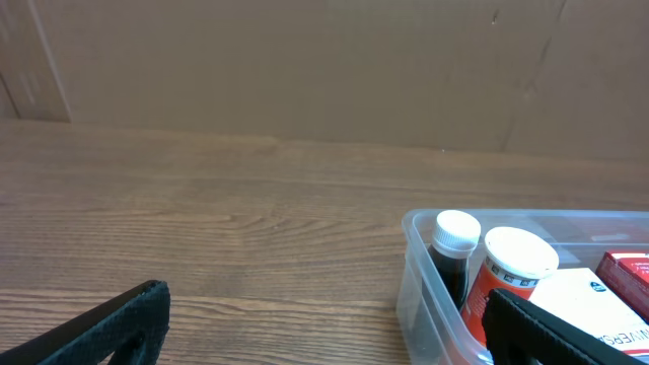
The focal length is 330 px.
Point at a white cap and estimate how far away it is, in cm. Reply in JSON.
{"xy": [456, 234], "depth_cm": 21.6}
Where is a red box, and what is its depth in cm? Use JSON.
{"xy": [623, 269], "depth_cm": 27.9}
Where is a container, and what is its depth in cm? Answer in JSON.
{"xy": [582, 232], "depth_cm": 28.2}
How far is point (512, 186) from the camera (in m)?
0.519
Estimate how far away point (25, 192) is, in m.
0.404
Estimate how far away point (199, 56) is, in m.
0.534
